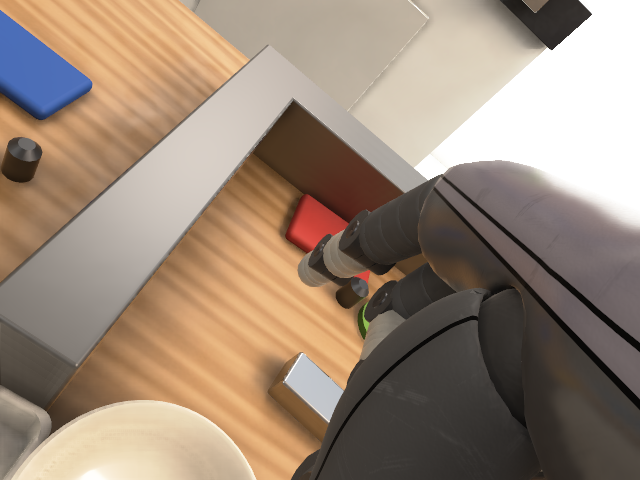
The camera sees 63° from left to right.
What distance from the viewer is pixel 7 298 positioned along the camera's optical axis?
0.181 m

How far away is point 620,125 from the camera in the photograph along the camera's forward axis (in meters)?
2.171

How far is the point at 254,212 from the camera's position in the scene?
0.367 meters

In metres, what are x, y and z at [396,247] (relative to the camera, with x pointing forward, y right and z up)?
(0.148, 0.022, -0.002)

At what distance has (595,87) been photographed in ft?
6.924

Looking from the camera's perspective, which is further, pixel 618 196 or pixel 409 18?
pixel 618 196

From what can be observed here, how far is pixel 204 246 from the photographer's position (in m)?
0.324

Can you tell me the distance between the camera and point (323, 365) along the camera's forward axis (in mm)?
328

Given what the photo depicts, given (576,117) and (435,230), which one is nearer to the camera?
(435,230)

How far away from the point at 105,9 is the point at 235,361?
28.5cm

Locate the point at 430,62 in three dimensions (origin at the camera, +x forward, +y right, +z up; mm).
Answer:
(1248, 264, 424)

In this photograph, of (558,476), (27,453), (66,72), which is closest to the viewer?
(558,476)

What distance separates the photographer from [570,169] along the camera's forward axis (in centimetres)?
234.3

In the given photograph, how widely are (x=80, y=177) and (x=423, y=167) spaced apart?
2179mm

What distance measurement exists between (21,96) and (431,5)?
1070 millimetres

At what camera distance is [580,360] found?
0.058 m

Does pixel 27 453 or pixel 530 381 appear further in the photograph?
pixel 27 453

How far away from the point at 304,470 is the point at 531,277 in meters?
0.057

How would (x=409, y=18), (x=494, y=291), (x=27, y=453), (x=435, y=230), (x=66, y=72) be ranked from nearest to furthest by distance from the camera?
1. (x=494, y=291)
2. (x=435, y=230)
3. (x=27, y=453)
4. (x=66, y=72)
5. (x=409, y=18)

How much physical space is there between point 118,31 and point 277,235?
19.4 centimetres

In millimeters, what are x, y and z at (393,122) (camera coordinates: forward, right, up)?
(1367, 192, 308)

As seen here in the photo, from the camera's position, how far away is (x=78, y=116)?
32.2 cm

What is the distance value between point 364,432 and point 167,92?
13.86 inches
